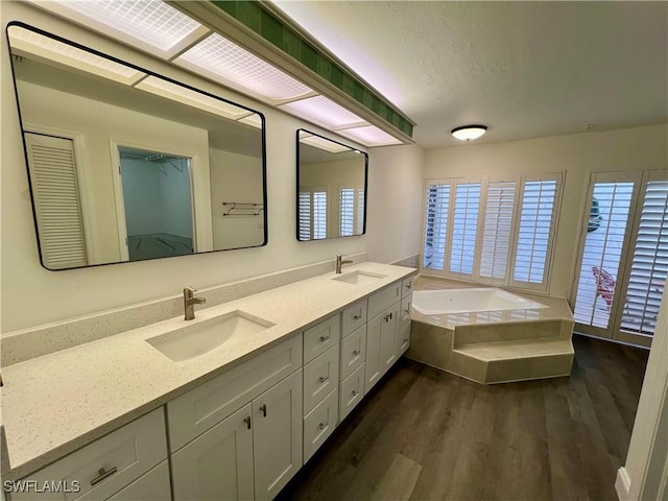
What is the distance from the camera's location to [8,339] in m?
0.88

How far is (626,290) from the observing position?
2906 millimetres

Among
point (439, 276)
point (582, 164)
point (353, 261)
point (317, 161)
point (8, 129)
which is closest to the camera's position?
point (8, 129)

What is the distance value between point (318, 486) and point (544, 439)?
1.47 meters

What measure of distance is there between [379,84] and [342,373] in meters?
1.92

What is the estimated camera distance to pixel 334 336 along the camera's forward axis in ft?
4.99

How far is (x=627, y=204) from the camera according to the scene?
2.86m

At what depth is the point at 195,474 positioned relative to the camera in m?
0.90

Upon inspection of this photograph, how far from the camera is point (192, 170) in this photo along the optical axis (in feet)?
4.45

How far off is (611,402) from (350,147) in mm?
2929

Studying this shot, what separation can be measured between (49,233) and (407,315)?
2.39m

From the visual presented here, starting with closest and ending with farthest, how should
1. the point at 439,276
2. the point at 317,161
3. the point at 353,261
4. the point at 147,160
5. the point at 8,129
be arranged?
the point at 8,129 → the point at 147,160 → the point at 317,161 → the point at 353,261 → the point at 439,276

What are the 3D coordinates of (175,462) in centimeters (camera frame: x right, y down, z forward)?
(-49, 66, 84)

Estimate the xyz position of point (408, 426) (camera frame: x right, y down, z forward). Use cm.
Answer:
(51, 119, 184)

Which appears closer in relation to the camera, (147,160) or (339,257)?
(147,160)

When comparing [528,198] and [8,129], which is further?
[528,198]

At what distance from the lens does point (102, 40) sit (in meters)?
1.02

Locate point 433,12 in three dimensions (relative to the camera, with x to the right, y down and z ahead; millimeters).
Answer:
(440, -1054, 1204)

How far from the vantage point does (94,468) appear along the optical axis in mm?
678

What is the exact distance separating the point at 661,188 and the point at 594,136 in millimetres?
799

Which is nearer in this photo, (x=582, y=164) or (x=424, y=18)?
(x=424, y=18)

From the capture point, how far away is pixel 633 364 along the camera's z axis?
8.60ft

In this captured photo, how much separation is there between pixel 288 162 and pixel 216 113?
1.82ft
